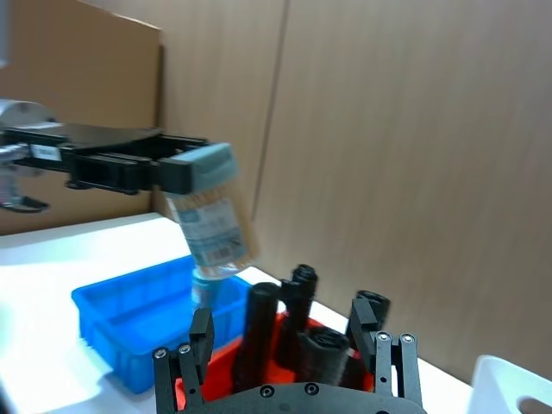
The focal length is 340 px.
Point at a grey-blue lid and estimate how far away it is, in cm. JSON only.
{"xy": [213, 163], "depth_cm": 20.3}
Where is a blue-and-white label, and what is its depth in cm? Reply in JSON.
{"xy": [211, 228], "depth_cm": 21.0}
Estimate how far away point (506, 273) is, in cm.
49.7
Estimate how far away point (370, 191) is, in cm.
61.1
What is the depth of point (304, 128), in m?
0.678
